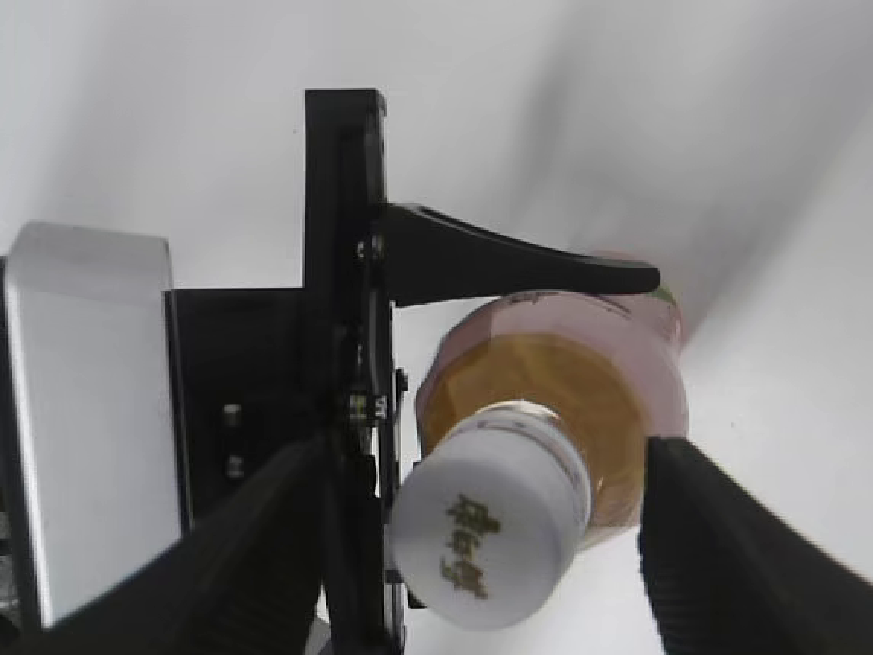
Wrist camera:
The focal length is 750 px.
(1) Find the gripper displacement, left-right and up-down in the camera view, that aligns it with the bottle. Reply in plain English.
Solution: 1.2 cm to the right and 0.3 cm up, roughly.
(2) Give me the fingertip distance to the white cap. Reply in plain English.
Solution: Roughly 1.7 cm.
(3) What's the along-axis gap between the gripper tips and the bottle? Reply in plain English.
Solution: Roughly 2.7 cm.
